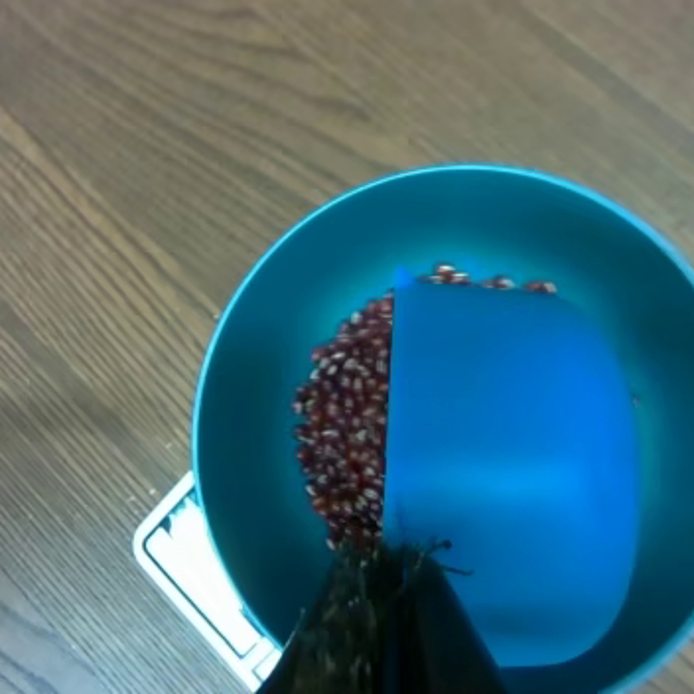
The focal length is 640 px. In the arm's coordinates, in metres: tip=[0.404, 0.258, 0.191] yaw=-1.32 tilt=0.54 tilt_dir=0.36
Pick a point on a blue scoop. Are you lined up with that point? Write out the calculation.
Blue scoop: at (511, 430)
Spot straight below the gripper: (431, 475)
Gap right in the image ≈ 0.017 m
Gap up in the image ≈ 0.023 m
Image right, in the arm's axes = (cos(yaw), sin(yaw)) = (cos(-1.32), sin(-1.32)) = (0.248, -0.969)
Image up, in the arm's axes = (-sin(yaw), cos(yaw)) = (0.969, 0.248)
Move = gap right × image right + gap up × image up = 0.017 × (0.248, -0.969) + 0.023 × (0.969, 0.248) = (0.027, -0.011) m
New position = tip + move = (0.404, 0.258) + (0.027, -0.011) = (0.431, 0.247) m
Length of the move = √(0.027² + (-0.011)²) = 0.029 m
Lined up (within 0.02 m)? 0.029 ≥ 0.02, so no
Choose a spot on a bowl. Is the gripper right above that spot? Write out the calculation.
Bowl: at (489, 217)
Spot straight below the gripper: (431, 475)
Gap right in the image ≈ 0.022 m
Gap up in the image ≈ 0.094 m
Image right, in the arm's axes = (cos(yaw), sin(yaw)) = (cos(-1.32), sin(-1.32)) = (0.248, -0.969)
Image up, in the arm's axes = (-sin(yaw), cos(yaw)) = (0.969, 0.248)
Move = gap right × image right + gap up × image up = 0.022 × (0.248, -0.969) + 0.094 × (0.969, 0.248) = (0.097, 0.002) m
New position = tip + move = (0.404, 0.258) + (0.097, 0.002) = (0.501, 0.260) m
Length of the move = √(0.097² + 0.002²) = 0.097 m
Lined up (within 0.02 m)? 0.097 ≥ 0.02, so no
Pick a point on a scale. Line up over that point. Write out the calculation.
Scale: at (174, 549)
Spot straight below the gripper: (431, 475)
Gap right in the image ≈ -0.112 m
Gap up in the image ≈ -0.032 m
Image right, in the arm's axes = (cos(yaw), sin(yaw)) = (cos(-1.32), sin(-1.32)) = (0.248, -0.969)
Image up, in the arm's axes = (-sin(yaw), cos(yaw)) = (0.969, 0.248)
Move = gap right × image right + gap up × image up = -0.112 × (0.248, -0.969) + (-0.032) × (0.969, 0.248) = (-0.059, 0.101) m
New position = tip + move = (0.404, 0.258) + (-0.059, 0.101) = (0.345, 0.359) m
Length of the move = √((-0.059)² + 0.101²) = 0.117 m
Lined up before the move (within 0.02 m)? 0.117 ≥ 0.02, so no
